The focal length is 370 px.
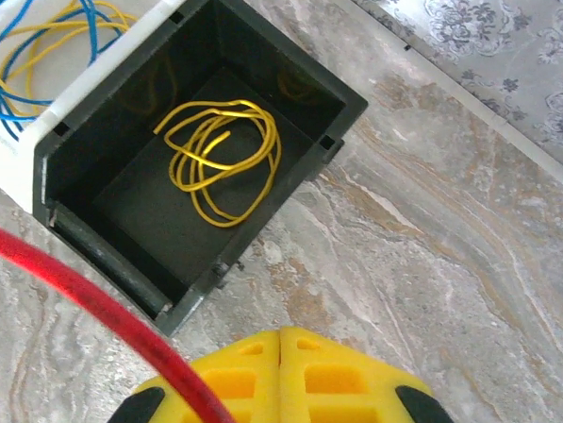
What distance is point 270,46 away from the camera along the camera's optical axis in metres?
0.213

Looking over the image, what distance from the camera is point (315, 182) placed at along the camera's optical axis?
0.920 ft

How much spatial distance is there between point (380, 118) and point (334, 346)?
0.246 metres

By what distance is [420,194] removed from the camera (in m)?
0.286

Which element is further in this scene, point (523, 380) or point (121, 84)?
point (523, 380)

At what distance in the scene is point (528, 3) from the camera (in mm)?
231

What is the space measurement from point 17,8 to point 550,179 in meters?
0.415

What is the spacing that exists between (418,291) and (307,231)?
0.305ft

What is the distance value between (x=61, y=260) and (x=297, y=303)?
0.172 metres

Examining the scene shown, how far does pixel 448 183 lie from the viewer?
288 mm

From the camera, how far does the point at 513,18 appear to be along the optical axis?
0.804ft

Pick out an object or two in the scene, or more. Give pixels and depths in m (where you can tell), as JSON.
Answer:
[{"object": "open bin", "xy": [293, 84], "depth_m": 0.227}, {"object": "red cable", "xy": [76, 287]}, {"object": "tray", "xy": [10, 136], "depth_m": 0.234}]

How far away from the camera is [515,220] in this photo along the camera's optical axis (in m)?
0.288

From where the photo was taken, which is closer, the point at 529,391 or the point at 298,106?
the point at 298,106

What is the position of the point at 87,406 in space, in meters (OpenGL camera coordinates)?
(-0.132, -0.132, -0.247)

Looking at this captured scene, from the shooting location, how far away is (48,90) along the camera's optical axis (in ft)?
0.886

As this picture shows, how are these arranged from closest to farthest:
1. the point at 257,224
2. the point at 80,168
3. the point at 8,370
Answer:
the point at 257,224, the point at 80,168, the point at 8,370

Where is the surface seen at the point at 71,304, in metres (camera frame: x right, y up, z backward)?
(-0.148, -0.065, -0.255)
